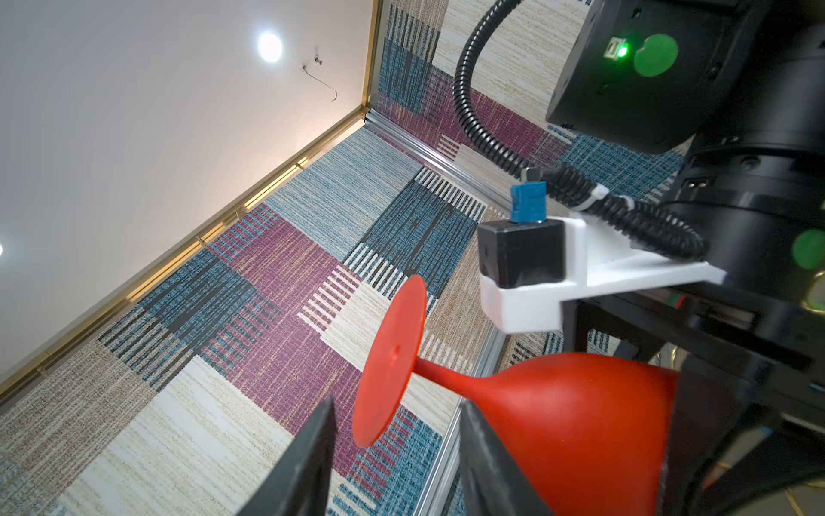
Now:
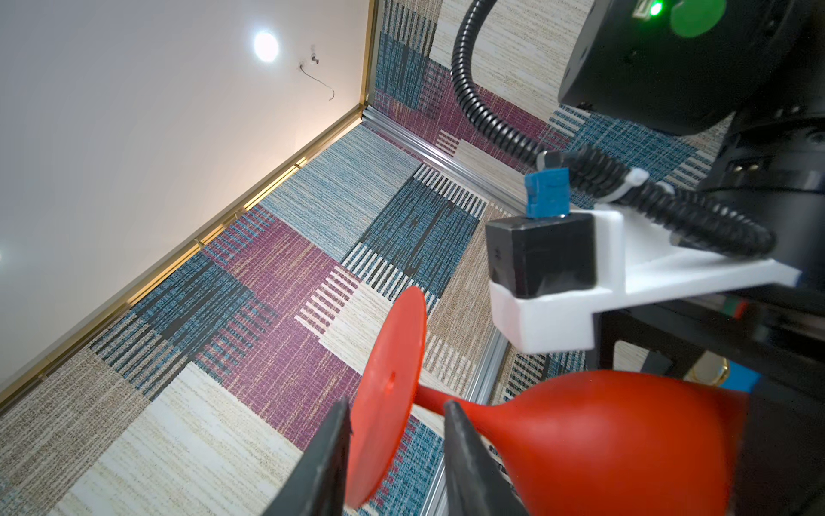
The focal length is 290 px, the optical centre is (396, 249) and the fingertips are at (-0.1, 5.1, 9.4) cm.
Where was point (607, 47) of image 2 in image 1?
[583, 80]
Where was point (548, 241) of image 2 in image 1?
[526, 242]
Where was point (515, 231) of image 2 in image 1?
[500, 233]
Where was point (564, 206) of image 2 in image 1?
[542, 213]
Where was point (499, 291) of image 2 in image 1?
[486, 282]
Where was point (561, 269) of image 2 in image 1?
[536, 265]
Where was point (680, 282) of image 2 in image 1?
[632, 278]
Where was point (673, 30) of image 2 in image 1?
[636, 70]
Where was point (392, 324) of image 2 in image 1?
[396, 306]
